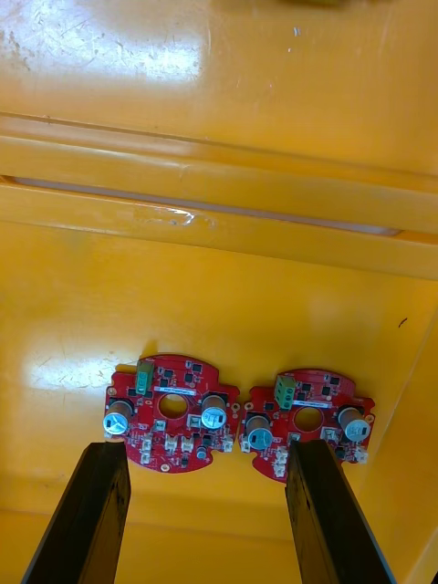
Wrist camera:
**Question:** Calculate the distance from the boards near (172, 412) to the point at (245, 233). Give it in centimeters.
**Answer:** About 16.0 centimetres

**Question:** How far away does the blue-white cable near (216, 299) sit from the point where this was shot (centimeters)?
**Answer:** Not in this picture

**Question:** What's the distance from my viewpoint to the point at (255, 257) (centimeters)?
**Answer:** About 20.9 centimetres

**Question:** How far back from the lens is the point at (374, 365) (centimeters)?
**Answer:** About 23.4 centimetres

